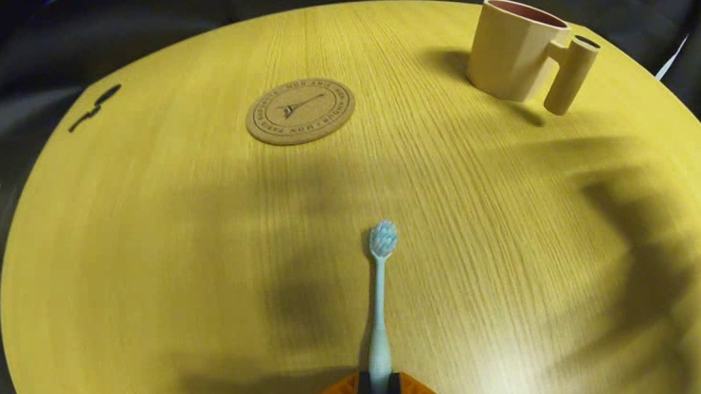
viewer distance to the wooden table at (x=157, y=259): 18 cm.
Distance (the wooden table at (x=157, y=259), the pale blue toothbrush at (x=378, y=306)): 15 cm.
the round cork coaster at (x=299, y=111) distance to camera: 24 cm.
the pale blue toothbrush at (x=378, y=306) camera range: 15 cm.
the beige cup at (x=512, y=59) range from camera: 20 cm.
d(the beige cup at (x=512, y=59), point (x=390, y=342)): 26 cm.
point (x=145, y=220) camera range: 19 cm.
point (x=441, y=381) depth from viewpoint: 12 cm.
